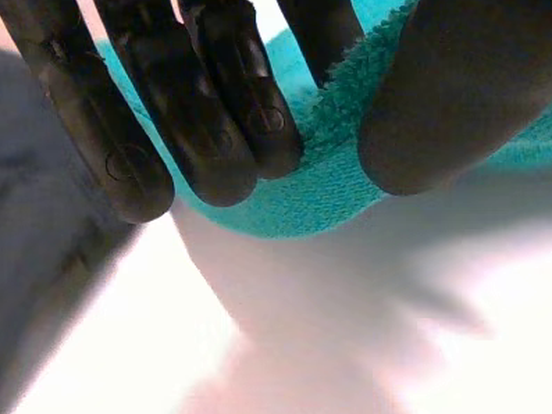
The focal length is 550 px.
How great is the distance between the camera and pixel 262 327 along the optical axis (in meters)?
0.224

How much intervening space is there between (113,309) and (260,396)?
0.096 m

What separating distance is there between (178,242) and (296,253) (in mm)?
69

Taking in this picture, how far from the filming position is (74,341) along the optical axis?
25.0cm

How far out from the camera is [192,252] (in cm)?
27.2

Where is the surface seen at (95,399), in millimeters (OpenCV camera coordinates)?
(-73, 78, 221)

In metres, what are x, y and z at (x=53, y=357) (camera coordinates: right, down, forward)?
(-0.100, 0.068, 0.245)

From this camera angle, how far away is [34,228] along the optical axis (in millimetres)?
244

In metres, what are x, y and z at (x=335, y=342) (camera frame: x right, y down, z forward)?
(0.023, 0.052, 0.207)

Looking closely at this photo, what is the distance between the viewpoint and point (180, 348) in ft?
0.752

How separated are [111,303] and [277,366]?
9.8 centimetres

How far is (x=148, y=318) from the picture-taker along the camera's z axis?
249 mm

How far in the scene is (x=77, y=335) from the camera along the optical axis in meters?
0.252

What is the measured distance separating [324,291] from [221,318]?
0.151ft

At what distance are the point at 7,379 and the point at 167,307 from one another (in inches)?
2.87

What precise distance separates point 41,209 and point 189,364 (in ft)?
0.324

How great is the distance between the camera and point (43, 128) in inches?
12.35

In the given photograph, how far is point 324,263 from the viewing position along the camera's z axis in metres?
0.237
